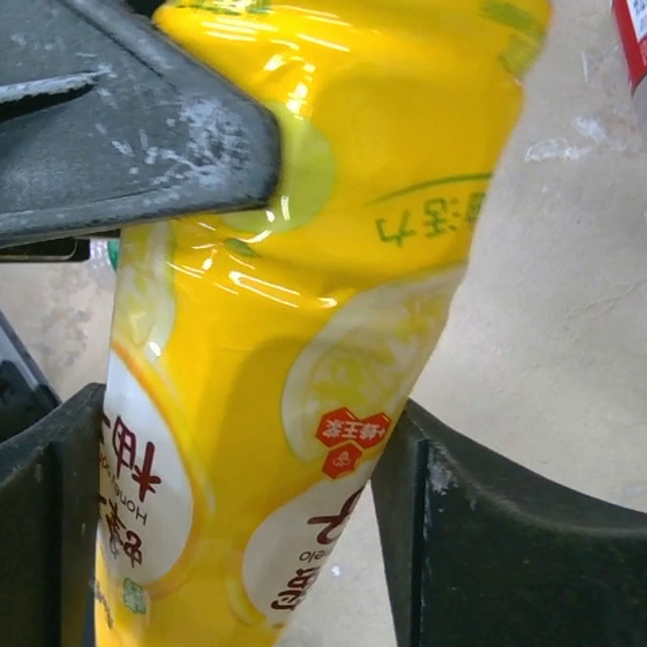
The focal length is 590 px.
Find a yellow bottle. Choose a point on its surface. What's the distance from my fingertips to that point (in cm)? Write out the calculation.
Where the fingertips would meet: pixel (239, 393), depth ≈ 15.0 cm
Yellow bottle: pixel (283, 297), depth ≈ 8.9 cm
Ahead = object depth - fingertip depth = 8.9 - 15.0 = -6.1 cm
Right of the fingertips ≈ 0.7 cm
Down from the fingertips ≈ -2.1 cm
Total distance = √(ahead² + right² + down²) = √((-6.1)² + 0.7² + (-2.1)²) = 6.5 cm
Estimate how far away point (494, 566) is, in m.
0.071
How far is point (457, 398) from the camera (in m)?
0.333
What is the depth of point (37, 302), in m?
0.644
